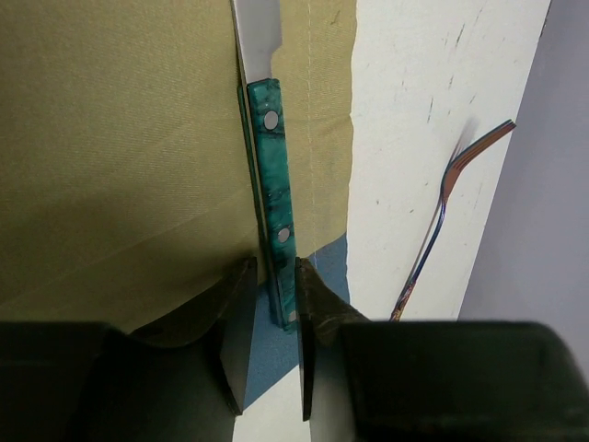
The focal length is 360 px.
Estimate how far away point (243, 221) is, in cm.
13.6
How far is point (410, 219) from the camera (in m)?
0.254
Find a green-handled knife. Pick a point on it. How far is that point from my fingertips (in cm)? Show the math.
Where the fingertips would meet: at (274, 265), depth ≈ 14.9 cm
Green-handled knife: at (256, 17), depth ≈ 10.8 cm
Ahead = object depth − fingertip depth = 10.8 − 14.9 = -4.1 cm
Right of the fingertips ≈ -0.4 cm
Down from the fingertips ≈ -7.9 cm
Total distance = √(ahead² + right² + down²) = √((-4.1)² + (-0.4)² + (-7.9)²) = 8.9 cm
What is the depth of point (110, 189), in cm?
9.6
